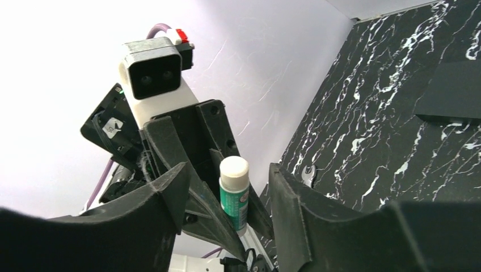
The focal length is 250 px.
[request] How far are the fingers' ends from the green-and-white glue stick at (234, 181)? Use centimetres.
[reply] 0.9 cm.
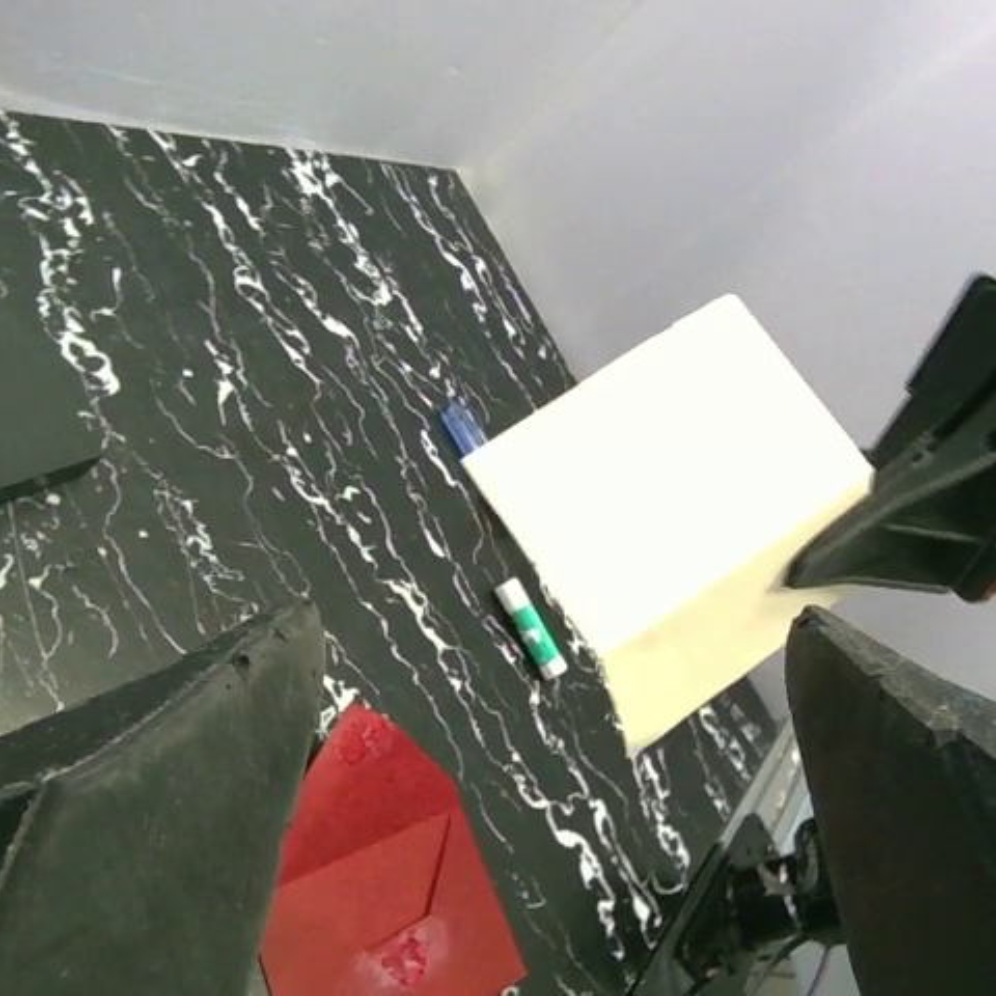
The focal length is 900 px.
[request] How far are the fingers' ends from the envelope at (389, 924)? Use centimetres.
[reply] 42.2 cm.
